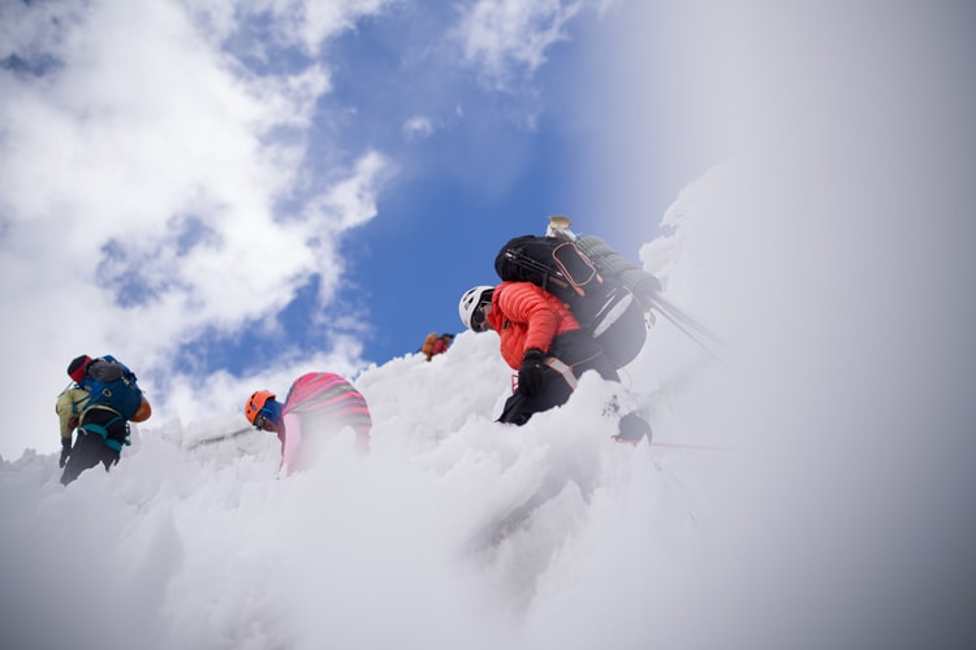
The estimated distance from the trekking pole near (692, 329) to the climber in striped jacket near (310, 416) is 193 cm.
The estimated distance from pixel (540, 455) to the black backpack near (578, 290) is 119 cm.
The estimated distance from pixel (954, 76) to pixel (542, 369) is 208 cm.
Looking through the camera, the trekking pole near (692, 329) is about 305 cm away.
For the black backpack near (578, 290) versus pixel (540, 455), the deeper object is the black backpack near (578, 290).
